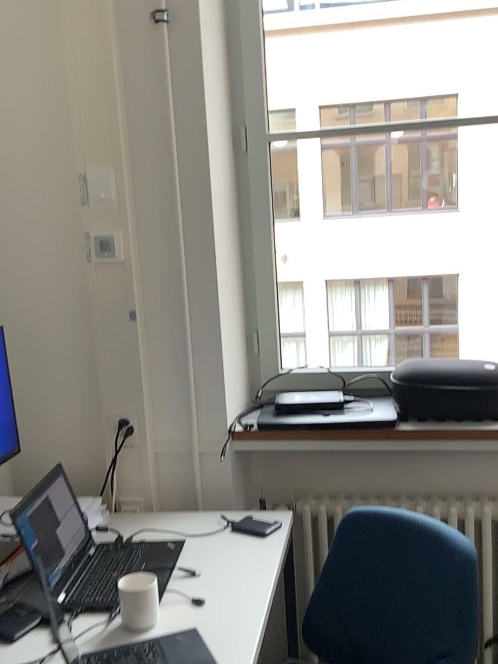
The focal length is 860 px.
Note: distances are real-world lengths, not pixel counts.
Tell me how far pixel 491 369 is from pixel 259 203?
2.70 ft

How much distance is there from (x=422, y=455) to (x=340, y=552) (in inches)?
25.9

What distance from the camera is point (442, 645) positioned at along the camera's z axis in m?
1.64

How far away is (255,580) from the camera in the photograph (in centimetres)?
189

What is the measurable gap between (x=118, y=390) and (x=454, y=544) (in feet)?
3.65

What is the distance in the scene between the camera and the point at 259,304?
262 cm

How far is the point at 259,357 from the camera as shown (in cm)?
265

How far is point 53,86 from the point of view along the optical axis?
2.31 m

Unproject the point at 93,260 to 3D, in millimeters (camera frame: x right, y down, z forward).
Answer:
(-423, -194, 2359)

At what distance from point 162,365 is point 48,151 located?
66 centimetres

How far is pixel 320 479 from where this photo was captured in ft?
8.21

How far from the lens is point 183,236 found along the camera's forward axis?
2.33 metres

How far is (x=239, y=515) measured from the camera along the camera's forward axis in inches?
92.3

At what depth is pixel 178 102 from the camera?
2.29m

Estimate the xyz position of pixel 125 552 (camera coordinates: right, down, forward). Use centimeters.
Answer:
(-29, 52, 201)

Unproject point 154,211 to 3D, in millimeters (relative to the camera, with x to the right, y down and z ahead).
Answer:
(-253, -322, 2327)

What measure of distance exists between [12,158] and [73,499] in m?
0.94
